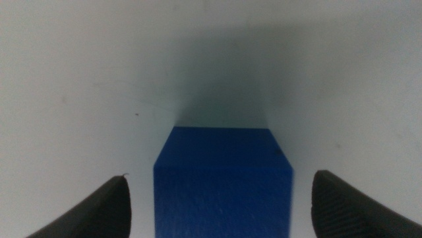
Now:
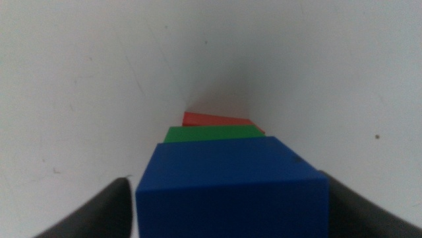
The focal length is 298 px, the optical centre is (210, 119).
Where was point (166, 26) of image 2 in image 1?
out of view
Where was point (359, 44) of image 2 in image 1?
out of view
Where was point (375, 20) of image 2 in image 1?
out of view
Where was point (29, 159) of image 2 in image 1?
out of view
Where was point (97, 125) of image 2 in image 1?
out of view
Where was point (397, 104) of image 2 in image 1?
out of view
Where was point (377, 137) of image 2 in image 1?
out of view
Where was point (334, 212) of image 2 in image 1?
on the gripper
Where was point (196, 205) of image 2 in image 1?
moved
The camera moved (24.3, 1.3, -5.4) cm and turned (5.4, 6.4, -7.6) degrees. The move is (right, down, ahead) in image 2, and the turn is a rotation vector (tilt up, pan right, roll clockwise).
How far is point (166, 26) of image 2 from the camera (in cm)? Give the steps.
Same point in image 1: out of view, so can't triangulate
Depth by eye ≈ 21.3 cm
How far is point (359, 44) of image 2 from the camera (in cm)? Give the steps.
Same point in image 1: out of view, so can't triangulate
Depth by eye ≈ 22.5 cm
